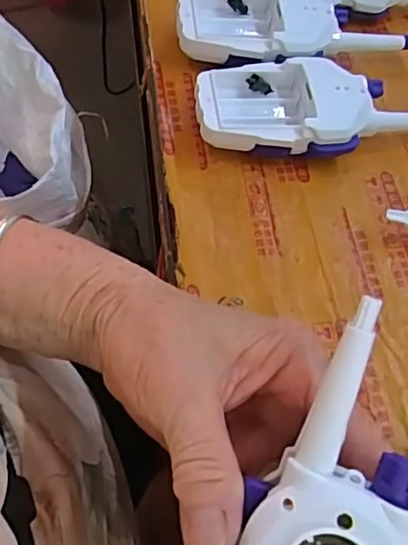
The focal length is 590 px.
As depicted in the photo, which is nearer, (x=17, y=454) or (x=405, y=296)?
(x=17, y=454)

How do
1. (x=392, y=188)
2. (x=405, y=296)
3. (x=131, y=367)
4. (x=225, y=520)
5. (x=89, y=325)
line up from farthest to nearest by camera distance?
(x=392, y=188) > (x=405, y=296) > (x=89, y=325) > (x=131, y=367) > (x=225, y=520)

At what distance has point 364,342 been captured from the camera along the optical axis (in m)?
0.205

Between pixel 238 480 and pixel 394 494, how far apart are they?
1.97 inches

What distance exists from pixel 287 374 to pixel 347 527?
55 millimetres

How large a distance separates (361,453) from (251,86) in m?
0.235

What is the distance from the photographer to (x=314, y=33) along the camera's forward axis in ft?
1.261

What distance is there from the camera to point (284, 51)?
0.379 meters

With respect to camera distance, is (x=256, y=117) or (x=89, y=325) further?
(x=256, y=117)

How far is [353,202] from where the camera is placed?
36.5 centimetres

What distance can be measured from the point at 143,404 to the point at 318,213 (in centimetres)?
18.5

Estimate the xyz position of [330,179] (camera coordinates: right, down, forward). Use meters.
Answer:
(0.079, -0.059, 0.370)

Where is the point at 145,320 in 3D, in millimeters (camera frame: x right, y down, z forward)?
(-23, 19, 238)

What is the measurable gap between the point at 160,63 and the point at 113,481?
0.881ft

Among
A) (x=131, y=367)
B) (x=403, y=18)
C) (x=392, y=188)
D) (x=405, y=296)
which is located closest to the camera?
(x=131, y=367)

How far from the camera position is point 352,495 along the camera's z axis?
199 millimetres

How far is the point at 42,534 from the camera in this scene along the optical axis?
26.5 centimetres

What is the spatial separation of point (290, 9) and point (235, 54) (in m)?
0.050

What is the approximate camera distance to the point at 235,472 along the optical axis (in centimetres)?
21.1

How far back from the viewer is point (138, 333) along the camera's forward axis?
0.769ft

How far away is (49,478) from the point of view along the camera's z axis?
273 mm

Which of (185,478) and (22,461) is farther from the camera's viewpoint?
(22,461)

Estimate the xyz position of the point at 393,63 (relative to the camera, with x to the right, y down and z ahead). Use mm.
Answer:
(136, -150, 416)
